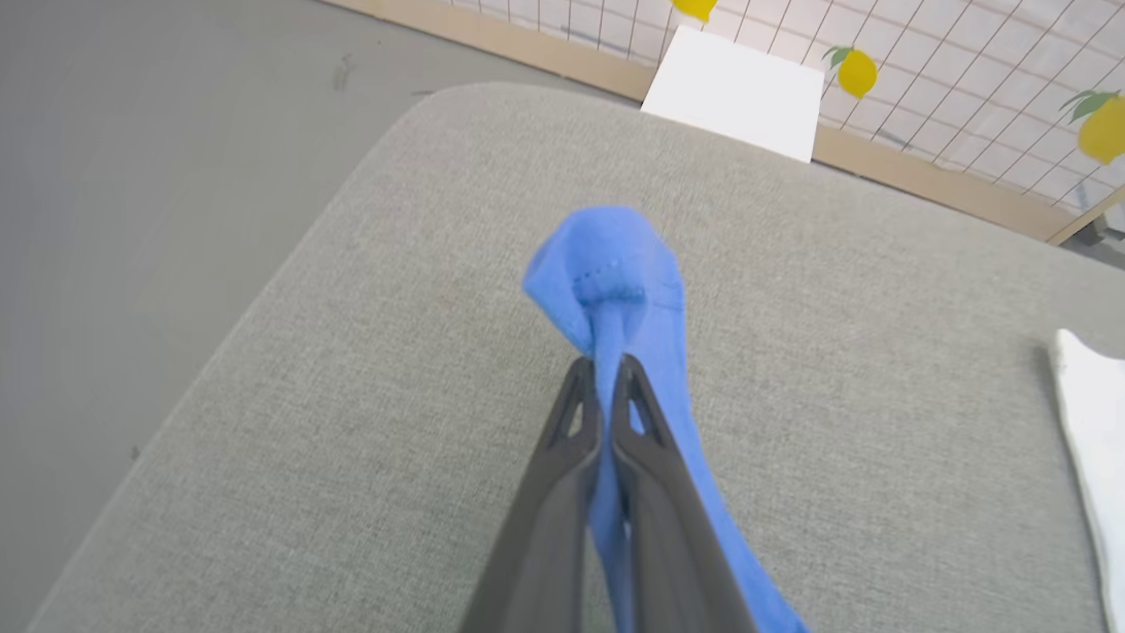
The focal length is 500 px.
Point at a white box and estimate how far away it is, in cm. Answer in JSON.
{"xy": [738, 90], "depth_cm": 66.2}
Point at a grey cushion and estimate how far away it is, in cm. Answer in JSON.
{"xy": [340, 447], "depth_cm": 20.0}
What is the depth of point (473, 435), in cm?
20.2
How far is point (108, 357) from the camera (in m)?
0.597
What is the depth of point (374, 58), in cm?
84.0
